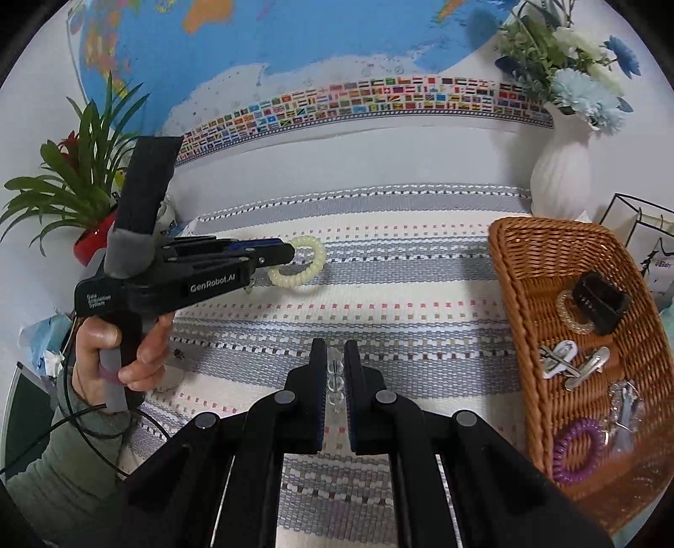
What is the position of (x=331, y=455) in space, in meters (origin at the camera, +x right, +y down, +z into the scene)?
(-0.004, 0.136, 0.168)

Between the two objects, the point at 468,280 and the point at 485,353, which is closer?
the point at 485,353

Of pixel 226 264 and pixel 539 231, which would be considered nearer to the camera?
pixel 226 264

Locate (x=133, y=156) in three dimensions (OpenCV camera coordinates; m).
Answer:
(-0.109, -0.067, 0.095)

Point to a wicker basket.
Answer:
(518, 304)

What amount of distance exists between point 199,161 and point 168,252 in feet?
1.105

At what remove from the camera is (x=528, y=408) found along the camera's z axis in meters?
0.105

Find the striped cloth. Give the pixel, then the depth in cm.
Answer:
(400, 261), 29.1 cm

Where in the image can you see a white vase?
[560, 177]

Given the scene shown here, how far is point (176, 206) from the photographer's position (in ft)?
1.616

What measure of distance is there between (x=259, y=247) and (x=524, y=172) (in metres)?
0.407

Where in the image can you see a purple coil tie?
[577, 451]

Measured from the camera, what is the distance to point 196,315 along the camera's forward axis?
303mm

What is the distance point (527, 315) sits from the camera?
139mm

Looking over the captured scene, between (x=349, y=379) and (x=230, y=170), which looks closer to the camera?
(x=349, y=379)

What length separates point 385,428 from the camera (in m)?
0.069

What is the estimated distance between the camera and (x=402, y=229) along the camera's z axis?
324mm

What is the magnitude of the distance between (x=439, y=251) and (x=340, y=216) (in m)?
0.149

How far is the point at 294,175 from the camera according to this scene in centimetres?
40.3

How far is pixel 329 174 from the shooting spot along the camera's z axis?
0.392 metres

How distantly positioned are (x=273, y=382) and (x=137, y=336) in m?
0.128
